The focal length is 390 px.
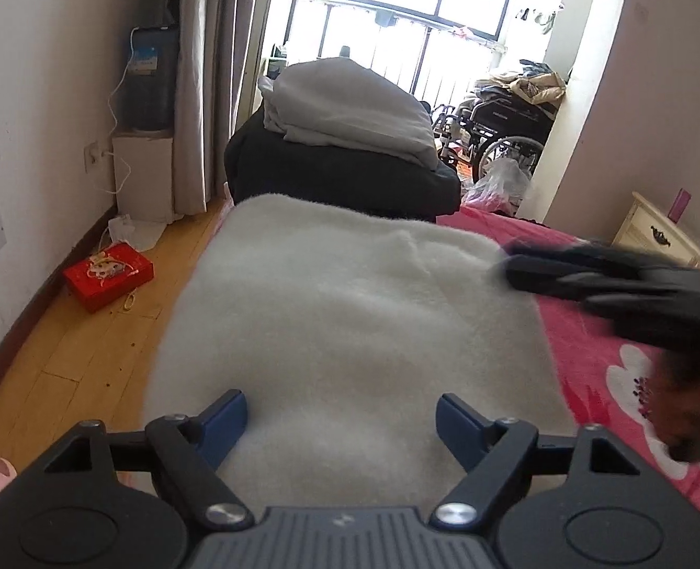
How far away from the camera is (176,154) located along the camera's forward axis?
1.29m

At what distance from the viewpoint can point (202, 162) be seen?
1.35 meters

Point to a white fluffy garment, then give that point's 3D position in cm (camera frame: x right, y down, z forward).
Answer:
(344, 312), at (-0.3, 1.4, 19.2)

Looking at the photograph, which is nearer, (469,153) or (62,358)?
(62,358)

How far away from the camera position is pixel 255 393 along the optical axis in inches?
5.85

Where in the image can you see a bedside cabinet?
(658, 234)

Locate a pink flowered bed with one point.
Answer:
[595,328]

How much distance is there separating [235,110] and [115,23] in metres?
0.66

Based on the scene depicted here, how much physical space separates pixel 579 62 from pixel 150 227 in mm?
2148

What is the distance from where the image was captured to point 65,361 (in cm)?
82.4

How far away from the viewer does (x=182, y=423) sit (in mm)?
95

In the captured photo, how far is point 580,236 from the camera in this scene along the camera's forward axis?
1.74 meters

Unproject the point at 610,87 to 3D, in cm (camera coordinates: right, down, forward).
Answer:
(120.6, -93.5, 134.1)

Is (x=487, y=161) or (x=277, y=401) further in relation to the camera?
(x=487, y=161)

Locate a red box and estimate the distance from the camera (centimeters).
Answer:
(109,276), 104.5 centimeters

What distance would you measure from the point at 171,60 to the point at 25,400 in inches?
45.72

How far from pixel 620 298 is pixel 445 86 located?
132.83 inches

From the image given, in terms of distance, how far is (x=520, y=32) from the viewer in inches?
95.75

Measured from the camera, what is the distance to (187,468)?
0.234ft

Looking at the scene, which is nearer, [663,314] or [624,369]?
[663,314]

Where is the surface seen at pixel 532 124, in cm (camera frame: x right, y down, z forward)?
(101.7, -90.2, 188.1)
